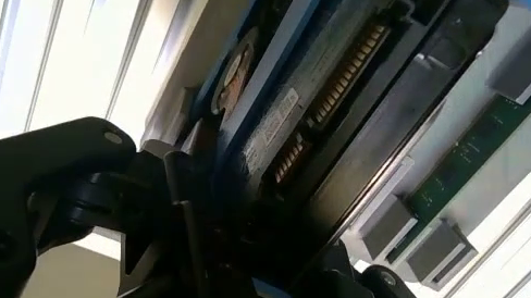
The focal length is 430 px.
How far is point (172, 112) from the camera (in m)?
0.231
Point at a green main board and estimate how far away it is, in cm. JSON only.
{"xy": [499, 120], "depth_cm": 21.5}
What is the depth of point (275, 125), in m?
0.116
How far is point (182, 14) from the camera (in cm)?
21.2
